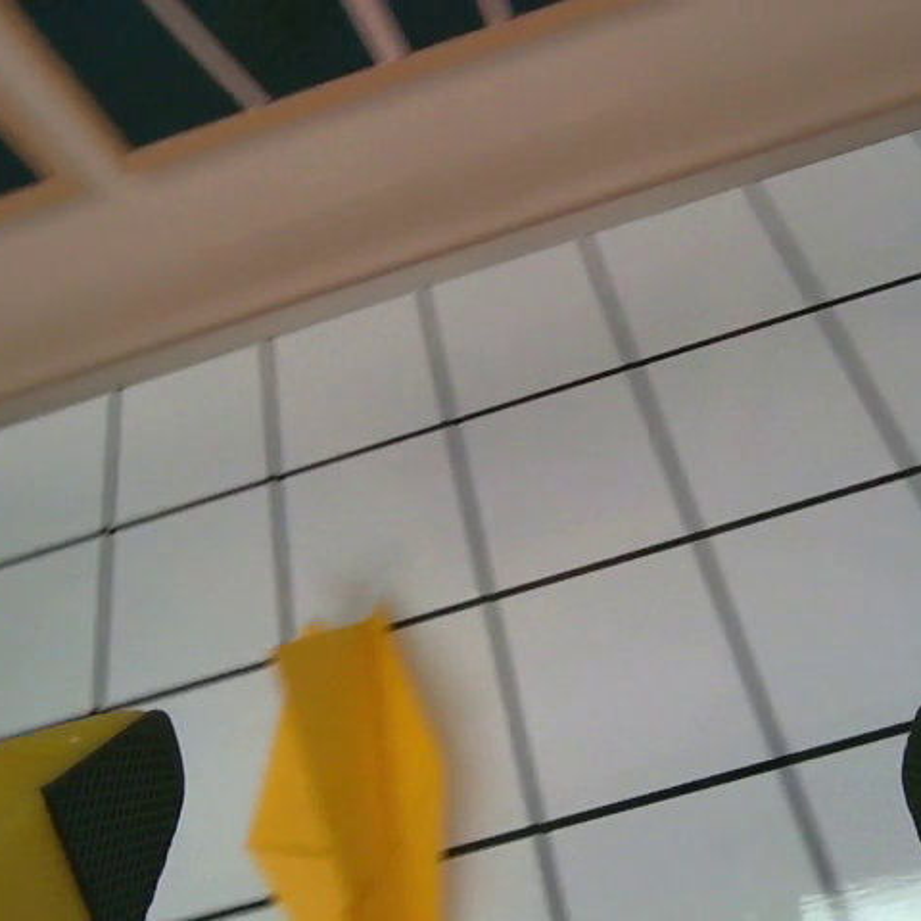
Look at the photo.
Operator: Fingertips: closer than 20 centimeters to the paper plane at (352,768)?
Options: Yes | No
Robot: No
